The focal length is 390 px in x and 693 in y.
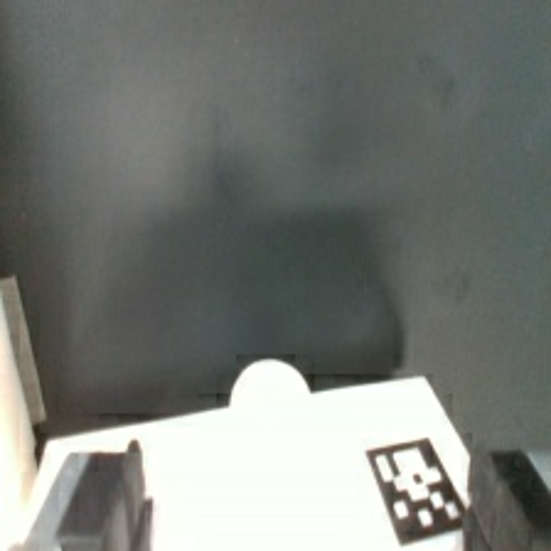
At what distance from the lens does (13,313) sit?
10.0 centimetres

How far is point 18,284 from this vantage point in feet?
0.32

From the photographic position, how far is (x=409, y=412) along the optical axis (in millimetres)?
102

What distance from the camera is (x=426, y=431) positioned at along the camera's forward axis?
0.10 m

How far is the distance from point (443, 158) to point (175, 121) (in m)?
0.08

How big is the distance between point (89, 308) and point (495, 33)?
0.397 ft

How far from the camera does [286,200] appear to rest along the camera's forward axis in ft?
0.36

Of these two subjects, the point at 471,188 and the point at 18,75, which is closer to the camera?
the point at 18,75

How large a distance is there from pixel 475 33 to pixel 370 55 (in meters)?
0.03

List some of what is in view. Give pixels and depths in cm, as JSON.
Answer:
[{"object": "tag", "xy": [421, 480], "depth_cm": 9.0}]

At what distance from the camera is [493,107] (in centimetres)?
11.7

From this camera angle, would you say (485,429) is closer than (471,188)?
No

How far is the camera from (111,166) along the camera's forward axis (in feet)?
0.32

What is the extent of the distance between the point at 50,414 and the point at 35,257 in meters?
0.03

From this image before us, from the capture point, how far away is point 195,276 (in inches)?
4.26

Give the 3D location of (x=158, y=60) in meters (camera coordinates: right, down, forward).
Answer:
(-0.029, -0.029, 0.094)

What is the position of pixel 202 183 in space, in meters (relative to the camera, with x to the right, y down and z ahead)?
(-0.020, -0.013, 0.103)

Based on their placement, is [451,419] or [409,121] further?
[451,419]
